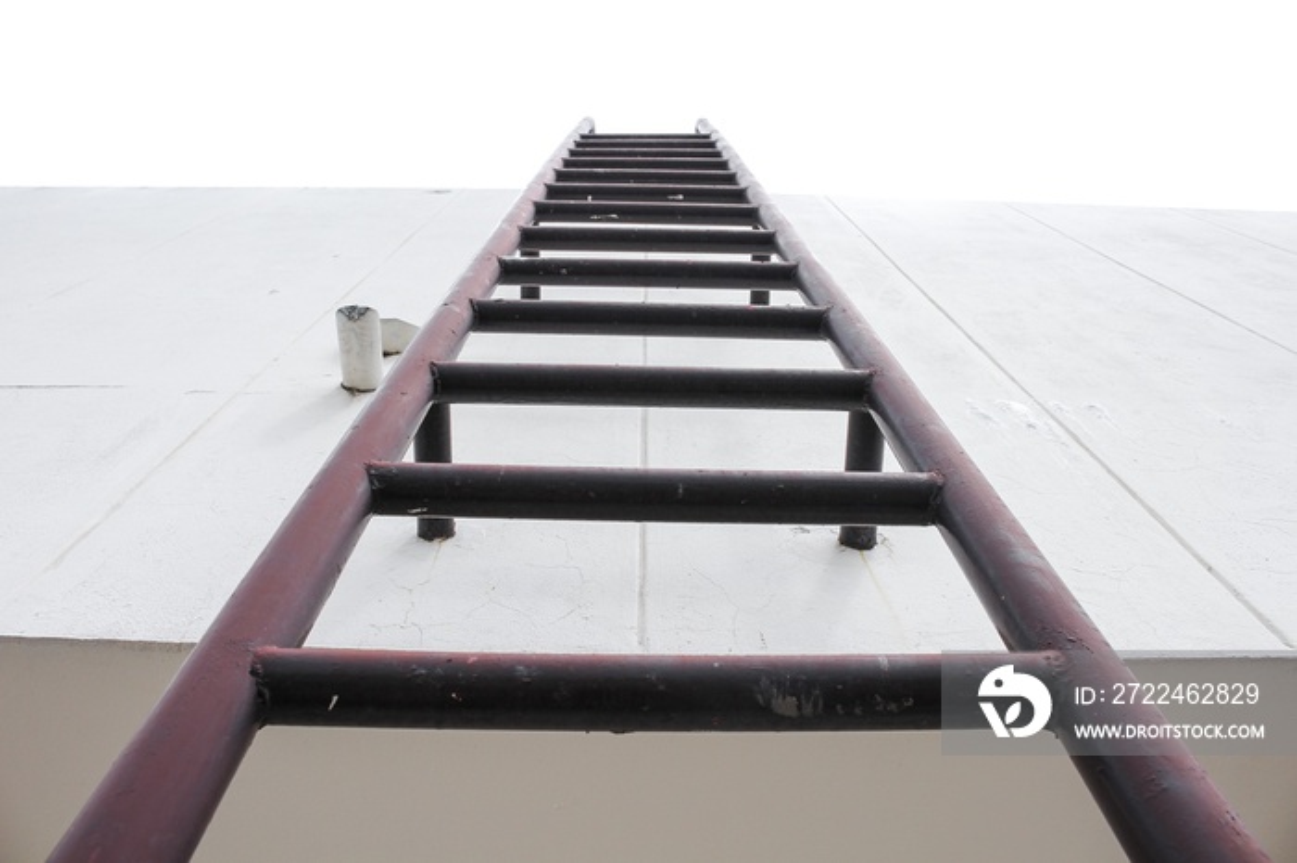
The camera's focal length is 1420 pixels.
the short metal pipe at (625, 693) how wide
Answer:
Approx. 3.4 cm
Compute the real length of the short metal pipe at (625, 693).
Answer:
Approx. 40.3 cm
